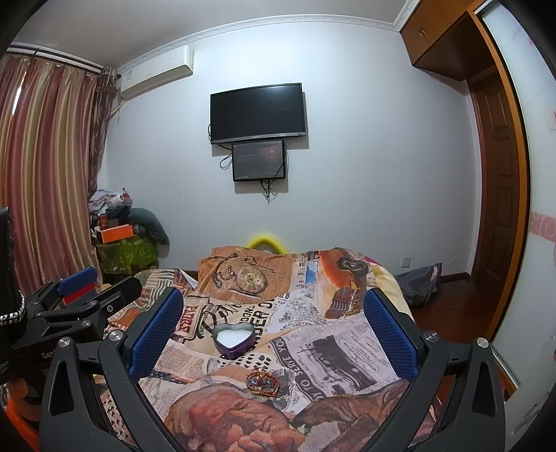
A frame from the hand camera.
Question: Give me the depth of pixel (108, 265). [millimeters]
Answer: 1455 millimeters

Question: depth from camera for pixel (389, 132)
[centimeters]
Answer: 138.8 centimeters

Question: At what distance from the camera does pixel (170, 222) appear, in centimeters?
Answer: 178.7 centimeters

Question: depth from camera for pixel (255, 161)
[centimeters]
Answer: 151.7 centimeters

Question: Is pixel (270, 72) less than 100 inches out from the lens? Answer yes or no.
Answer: Yes

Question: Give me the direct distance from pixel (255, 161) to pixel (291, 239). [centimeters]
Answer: 65.9 centimeters

